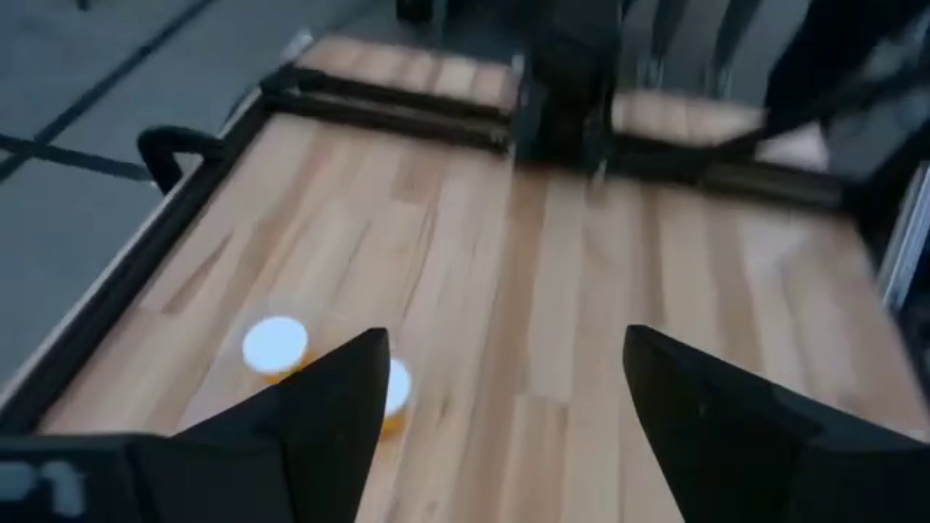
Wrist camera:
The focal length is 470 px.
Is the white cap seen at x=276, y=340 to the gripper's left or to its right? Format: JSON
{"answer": "left"}
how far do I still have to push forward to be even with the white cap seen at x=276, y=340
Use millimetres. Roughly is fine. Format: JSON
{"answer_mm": 201}
